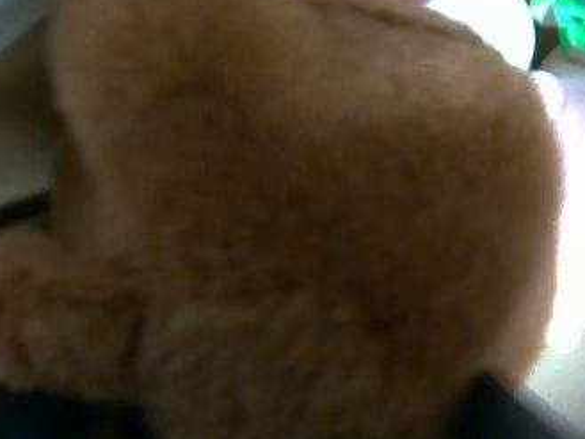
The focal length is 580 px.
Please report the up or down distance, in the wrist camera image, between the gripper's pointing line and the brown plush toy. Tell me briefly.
The brown plush toy is 0.027m up.
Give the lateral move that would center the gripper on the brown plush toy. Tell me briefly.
0.004m right.
